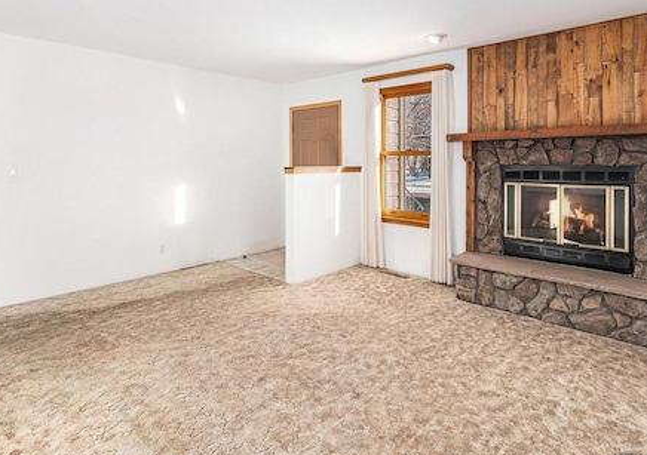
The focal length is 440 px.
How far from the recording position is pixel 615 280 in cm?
355

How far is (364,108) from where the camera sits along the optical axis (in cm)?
559

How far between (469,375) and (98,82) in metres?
4.49

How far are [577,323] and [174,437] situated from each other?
10.2ft

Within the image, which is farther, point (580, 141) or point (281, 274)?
point (281, 274)

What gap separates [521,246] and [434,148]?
136cm

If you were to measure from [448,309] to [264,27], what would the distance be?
119 inches

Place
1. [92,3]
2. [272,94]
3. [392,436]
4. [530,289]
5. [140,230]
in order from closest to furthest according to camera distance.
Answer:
[392,436] < [92,3] < [530,289] < [140,230] < [272,94]

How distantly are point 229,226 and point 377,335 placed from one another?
3.30 m

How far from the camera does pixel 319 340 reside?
10.9ft

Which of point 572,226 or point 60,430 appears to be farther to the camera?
point 572,226

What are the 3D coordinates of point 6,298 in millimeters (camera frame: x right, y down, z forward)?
(-2971, 663, 4066)

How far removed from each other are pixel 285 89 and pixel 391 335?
14.9ft

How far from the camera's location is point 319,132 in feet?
20.4

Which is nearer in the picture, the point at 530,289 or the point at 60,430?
the point at 60,430

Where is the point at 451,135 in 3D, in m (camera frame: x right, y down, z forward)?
(1.31, -0.95, 4.50)

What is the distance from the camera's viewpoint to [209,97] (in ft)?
18.7

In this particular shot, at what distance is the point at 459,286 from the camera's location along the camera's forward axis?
428 centimetres

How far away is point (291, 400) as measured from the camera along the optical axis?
2.49 metres

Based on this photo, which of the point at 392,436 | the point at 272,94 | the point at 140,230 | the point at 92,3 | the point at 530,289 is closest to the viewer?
the point at 392,436

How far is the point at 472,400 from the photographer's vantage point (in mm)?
2504

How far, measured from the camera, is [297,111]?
653cm

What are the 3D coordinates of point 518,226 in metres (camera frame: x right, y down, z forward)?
(1.90, -0.02, 4.34)
